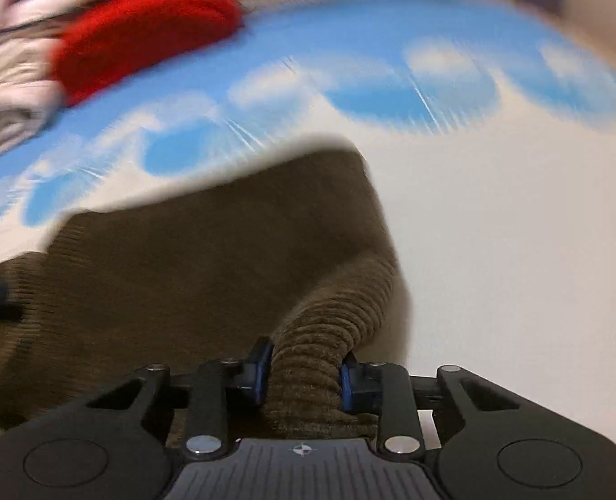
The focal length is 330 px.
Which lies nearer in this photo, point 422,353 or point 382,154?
point 422,353

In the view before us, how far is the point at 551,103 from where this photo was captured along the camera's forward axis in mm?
384

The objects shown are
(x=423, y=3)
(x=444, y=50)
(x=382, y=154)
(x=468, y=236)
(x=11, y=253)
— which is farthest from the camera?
(x=423, y=3)

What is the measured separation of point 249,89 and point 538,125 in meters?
0.459

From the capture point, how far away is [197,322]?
0.193m

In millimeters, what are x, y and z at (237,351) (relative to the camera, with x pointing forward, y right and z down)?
(179, -39, 56)

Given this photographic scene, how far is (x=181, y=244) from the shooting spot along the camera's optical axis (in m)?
0.223

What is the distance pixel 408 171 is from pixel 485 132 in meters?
0.133

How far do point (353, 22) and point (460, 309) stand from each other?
80.8 cm

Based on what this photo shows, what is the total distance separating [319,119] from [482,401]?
40.6cm

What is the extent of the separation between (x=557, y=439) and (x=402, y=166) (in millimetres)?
316

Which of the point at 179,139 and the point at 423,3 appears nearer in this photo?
the point at 179,139

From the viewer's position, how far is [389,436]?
0.058 meters

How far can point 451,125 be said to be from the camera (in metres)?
0.371

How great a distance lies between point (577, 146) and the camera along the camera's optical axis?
1.039ft

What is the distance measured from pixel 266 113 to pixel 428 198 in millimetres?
277

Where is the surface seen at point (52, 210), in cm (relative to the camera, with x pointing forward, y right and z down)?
(44.5, -42.3, -7.2)

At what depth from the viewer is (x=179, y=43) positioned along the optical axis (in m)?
0.741

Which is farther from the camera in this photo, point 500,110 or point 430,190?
point 500,110

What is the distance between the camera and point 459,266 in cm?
24.7

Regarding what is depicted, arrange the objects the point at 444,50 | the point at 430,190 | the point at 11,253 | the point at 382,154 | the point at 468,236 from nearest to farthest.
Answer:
1. the point at 468,236
2. the point at 430,190
3. the point at 382,154
4. the point at 11,253
5. the point at 444,50

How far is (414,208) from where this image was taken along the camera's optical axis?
295mm

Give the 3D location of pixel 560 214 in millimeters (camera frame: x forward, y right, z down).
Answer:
(260, 244, -37)
